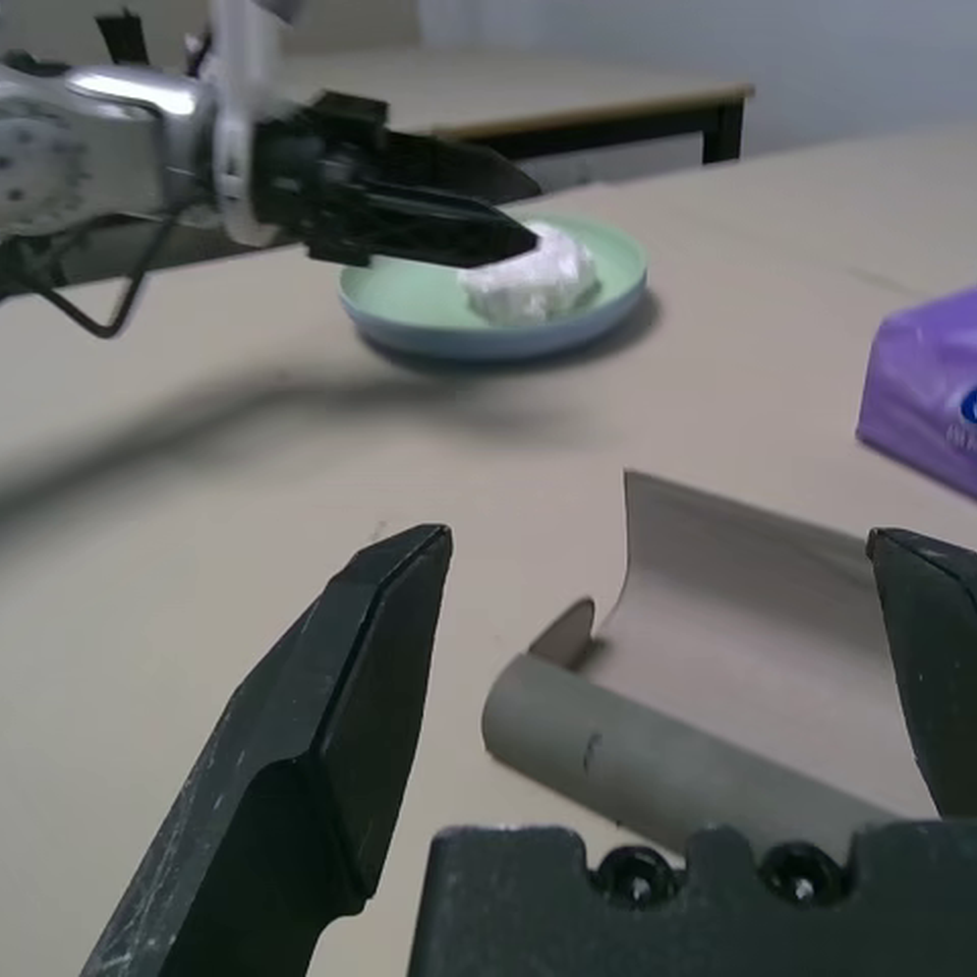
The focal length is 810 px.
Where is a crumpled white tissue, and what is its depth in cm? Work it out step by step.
Location: (530, 275)
Edges: (479, 314), (583, 246)
Apparent size = √((583 - 479)² + (314 - 246)²) = 124 px
True size ≈ 7.6 cm
Depth = focal length × true size / apparent size = 810 × 7.6 / 124 = 49.6 cm
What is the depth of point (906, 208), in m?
0.707
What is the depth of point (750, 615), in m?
0.266
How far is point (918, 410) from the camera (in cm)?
33.3
